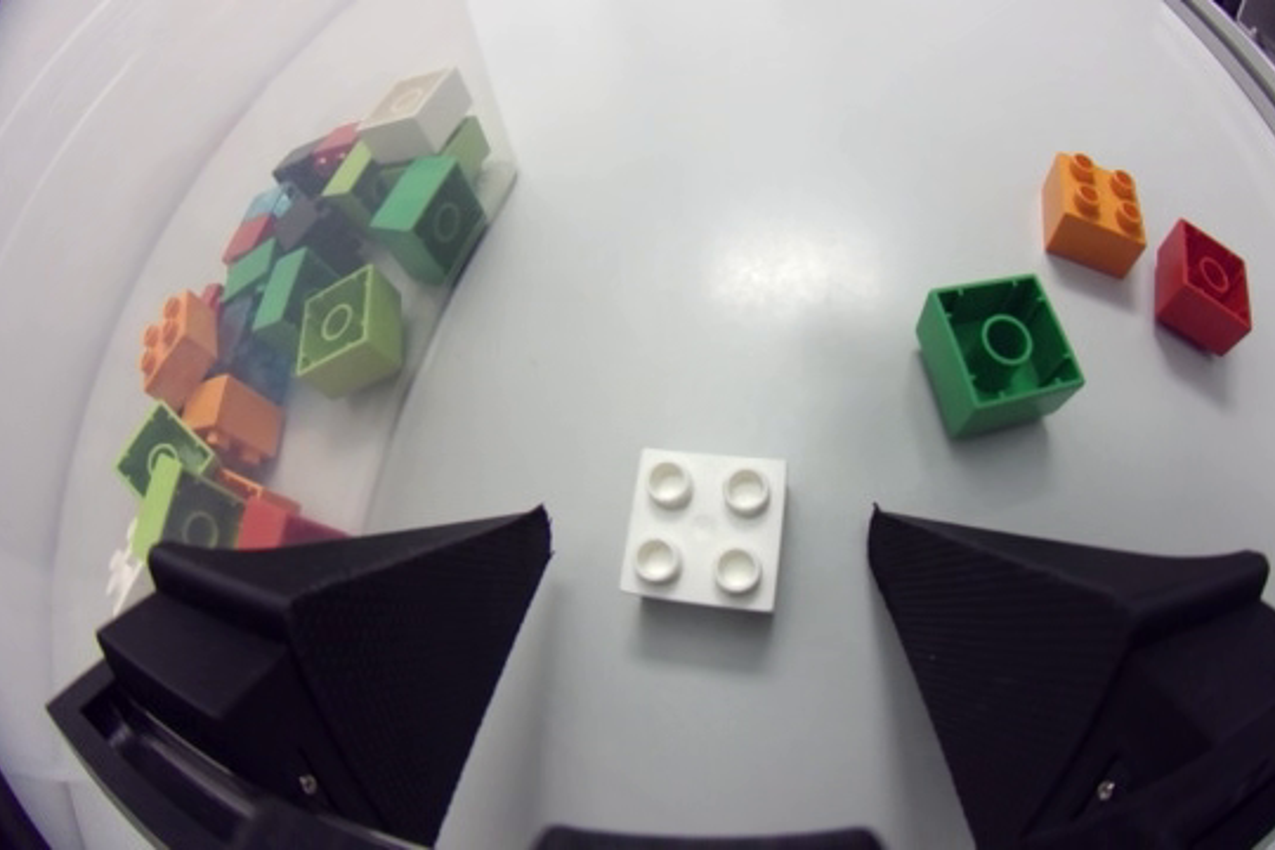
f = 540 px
### With x set to the green brick located at (355, 322)'s center column, would img[:, x:] contain the orange brick located at (1094, 223)'s center?
[A] no
[B] yes
[B]

### Seen by the camera, which item is not farther right, the white block located at (711, 497) or the green brick located at (355, 322)?
[A] the green brick
[B] the white block
[A]

### After a 90-degree clockwise rotation of the image, is the white block located at (711, 497) positioned below or above the orange brick located at (1094, 223)?
[A] below
[B] above
[B]

### Sliding a ruler held flat across the picture from its top edge downward, which of the orange brick located at (1094, 223) or the white block located at (711, 497) does the ruler reach first?
[A] the orange brick
[B] the white block
[A]

### Looking from the bottom of the picture upward, is the green brick located at (355, 322) seen earlier than the white block located at (711, 497)?
[A] no
[B] yes
[A]

